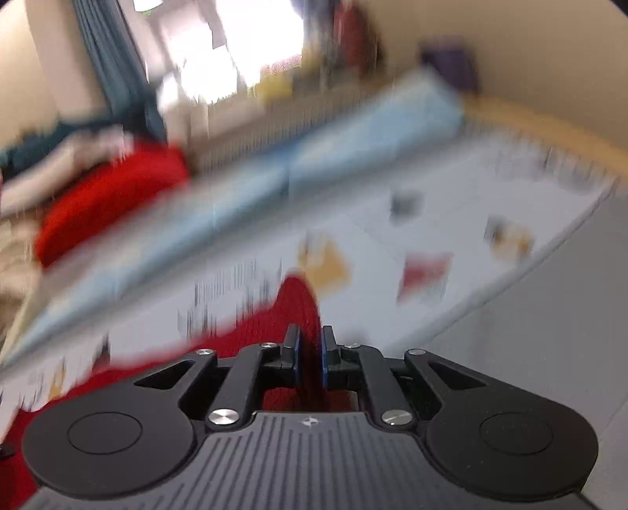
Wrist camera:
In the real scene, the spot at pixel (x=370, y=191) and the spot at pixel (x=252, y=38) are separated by 1813 millimetres, point to point.
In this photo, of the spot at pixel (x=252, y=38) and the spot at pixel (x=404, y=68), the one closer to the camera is the spot at pixel (x=404, y=68).
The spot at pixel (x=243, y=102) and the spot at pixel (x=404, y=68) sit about 765 millimetres from each other.
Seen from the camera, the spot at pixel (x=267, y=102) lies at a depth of 1087 millimetres.
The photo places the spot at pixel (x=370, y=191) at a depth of 535 millimetres.
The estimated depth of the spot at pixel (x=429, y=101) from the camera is 639 millimetres.
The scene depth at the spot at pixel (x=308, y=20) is 1237 millimetres.
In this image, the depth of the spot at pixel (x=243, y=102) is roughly 1211 millimetres.
